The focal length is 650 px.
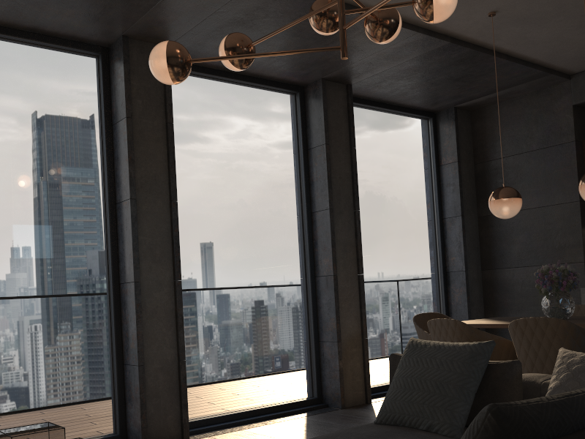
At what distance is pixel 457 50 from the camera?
5.54 m

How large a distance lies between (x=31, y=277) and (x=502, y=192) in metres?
3.40

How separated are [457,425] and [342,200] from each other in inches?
136

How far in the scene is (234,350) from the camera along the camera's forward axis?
5.40 m

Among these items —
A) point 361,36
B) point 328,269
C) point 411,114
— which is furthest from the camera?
point 411,114

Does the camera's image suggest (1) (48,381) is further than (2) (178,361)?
No

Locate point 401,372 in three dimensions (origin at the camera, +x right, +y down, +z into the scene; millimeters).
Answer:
(539, 755, 3149)

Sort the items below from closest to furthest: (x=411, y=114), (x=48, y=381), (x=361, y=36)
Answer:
1. (x=48, y=381)
2. (x=361, y=36)
3. (x=411, y=114)

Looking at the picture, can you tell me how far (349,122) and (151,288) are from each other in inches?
101

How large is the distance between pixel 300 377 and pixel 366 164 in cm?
229

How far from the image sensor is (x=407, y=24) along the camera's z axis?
5033 mm

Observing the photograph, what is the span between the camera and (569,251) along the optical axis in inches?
252

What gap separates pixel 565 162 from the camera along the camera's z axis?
6.48m

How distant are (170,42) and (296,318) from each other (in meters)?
3.43

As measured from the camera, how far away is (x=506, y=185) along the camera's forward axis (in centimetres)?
700

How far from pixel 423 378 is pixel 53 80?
343cm

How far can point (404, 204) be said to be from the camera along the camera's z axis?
6.95 metres

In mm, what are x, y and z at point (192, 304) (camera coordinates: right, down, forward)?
(-812, 688, 5225)

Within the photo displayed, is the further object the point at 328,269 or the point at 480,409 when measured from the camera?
the point at 328,269

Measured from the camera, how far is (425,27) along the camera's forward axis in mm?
5144

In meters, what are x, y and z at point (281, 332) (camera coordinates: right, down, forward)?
(-0.10, 1.01, 5.73)

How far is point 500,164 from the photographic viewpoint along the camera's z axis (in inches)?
279

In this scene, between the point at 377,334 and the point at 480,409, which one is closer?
the point at 480,409
